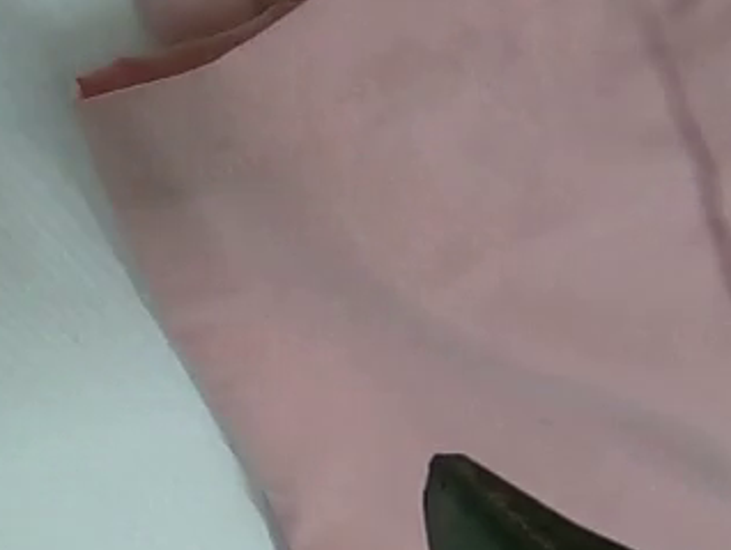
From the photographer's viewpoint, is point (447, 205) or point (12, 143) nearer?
point (12, 143)

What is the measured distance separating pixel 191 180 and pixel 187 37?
36 millimetres

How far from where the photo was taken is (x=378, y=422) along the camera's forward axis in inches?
11.53

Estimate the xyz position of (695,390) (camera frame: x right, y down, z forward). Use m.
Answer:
(0.110, 0.040, 0.324)

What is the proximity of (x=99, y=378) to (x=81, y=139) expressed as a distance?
73 mm

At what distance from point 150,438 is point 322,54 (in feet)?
0.41

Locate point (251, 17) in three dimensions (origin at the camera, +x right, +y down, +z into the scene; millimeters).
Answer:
(-27, -61, 219)

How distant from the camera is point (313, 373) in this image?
0.28 meters

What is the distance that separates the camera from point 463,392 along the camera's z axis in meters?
0.30

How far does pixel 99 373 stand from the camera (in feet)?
0.83

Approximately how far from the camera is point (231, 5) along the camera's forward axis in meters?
0.22

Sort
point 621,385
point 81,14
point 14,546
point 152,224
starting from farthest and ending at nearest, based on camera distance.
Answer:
1. point 621,385
2. point 14,546
3. point 152,224
4. point 81,14

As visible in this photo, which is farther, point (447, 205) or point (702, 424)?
point (702, 424)

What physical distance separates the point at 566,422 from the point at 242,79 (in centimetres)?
16.5

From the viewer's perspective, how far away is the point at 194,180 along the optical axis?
9.21 inches

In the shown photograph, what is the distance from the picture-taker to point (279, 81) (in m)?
0.23

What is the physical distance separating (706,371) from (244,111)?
0.18 metres

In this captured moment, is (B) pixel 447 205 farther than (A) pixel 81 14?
Yes

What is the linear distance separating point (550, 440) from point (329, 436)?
7.9 cm

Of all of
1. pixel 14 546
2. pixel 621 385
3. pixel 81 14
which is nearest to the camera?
pixel 81 14

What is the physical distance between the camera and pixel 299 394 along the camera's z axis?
0.913ft

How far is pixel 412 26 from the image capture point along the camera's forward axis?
0.23 meters

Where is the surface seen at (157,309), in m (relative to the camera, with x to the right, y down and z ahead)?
(-0.058, 0.009, 0.249)
